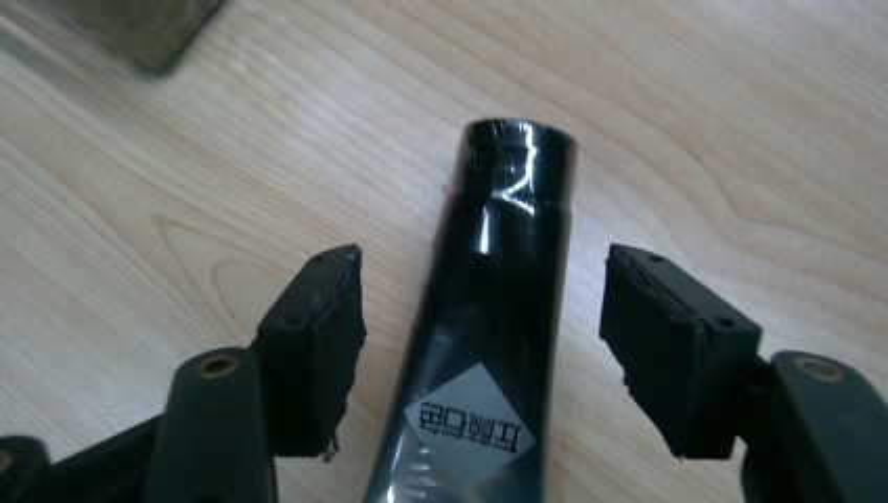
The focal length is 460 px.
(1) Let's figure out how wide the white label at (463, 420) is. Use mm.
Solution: 24 mm
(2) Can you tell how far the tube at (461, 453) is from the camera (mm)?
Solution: 118 mm
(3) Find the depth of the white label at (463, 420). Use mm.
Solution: 119 mm
